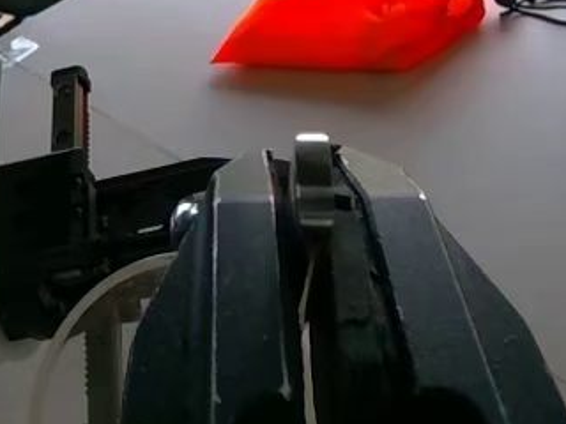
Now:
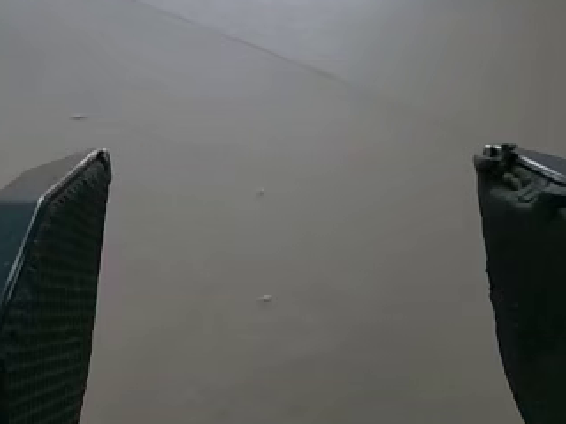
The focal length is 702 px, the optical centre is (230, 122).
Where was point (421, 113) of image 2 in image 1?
out of view
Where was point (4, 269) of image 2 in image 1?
on the gripper
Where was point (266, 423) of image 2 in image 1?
out of view
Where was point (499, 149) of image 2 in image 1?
on the gripper
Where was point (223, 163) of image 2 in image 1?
out of view
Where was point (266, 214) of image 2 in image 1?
out of view
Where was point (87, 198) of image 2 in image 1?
on the gripper
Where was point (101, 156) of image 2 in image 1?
on the gripper
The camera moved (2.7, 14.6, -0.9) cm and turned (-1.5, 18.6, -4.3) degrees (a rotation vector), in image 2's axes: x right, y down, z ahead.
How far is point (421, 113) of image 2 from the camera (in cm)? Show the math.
In image 1: out of view, so can't triangulate
Depth ≈ 28.9 cm
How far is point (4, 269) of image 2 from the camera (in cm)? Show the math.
In image 1: it moves with the camera, so can't triangulate
Depth ≈ 6.6 cm
